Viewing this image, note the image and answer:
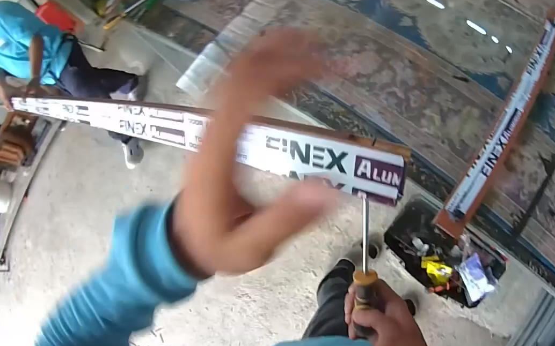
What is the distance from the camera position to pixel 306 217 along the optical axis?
0.497 ft

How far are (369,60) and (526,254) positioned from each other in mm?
608

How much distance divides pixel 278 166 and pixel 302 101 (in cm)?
48.5

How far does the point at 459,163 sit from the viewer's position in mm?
667

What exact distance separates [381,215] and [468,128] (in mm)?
768

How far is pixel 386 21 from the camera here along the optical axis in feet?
2.65

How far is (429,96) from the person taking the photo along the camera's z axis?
2.395 ft

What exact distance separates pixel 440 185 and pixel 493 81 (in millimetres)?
327

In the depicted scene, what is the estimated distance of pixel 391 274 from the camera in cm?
130.7

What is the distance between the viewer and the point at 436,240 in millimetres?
1216

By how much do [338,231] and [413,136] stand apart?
798 mm

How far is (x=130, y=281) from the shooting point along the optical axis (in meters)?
0.21

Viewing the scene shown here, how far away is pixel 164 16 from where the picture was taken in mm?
1093

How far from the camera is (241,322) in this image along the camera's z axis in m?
1.51

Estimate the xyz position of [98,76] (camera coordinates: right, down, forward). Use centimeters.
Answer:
(-104.2, -58.4, 166.3)

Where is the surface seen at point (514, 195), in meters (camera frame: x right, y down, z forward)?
(0.530, 0.037, 0.603)

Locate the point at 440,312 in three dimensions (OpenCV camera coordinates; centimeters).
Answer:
(72.2, 61.4, 124.9)
